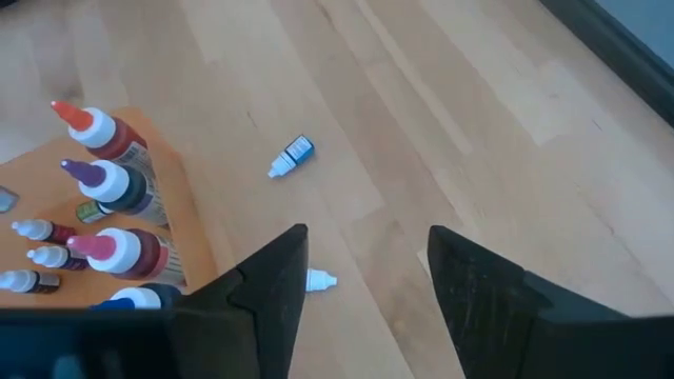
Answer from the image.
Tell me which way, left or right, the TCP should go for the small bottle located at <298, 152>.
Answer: Left
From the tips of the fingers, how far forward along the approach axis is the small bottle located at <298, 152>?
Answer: 8.0 in
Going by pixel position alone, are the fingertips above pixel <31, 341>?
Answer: Yes
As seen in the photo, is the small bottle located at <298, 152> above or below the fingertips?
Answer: Above
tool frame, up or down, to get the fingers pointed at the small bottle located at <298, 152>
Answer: Down
